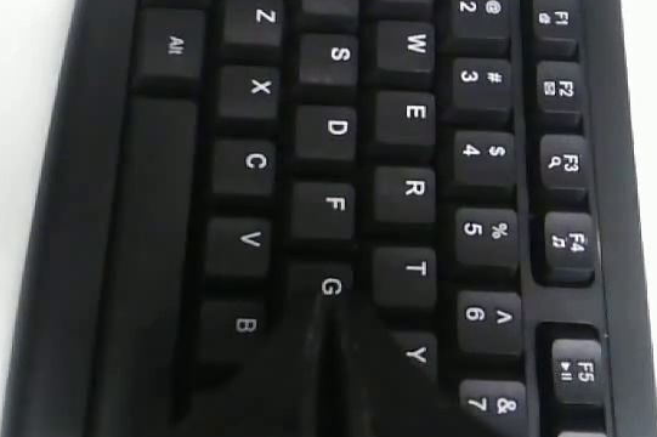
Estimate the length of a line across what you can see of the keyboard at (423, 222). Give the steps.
Real size ≈ 14.4 cm
Opposite edges: (34, 222), (638, 222)
Size in pixels = 638 - 34 = 604 px
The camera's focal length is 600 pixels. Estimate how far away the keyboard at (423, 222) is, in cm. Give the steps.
Distance = focal length × real size / size in pixels = 600 × 14.4 / 604 = 14.3 cm
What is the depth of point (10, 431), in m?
0.132
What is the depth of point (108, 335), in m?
0.132
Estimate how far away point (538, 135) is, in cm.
14.5
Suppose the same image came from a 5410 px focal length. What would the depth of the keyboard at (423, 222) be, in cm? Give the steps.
Distance = focal length × real size / size in pixels = 5410 × 14.4 / 604 = 129.0 cm
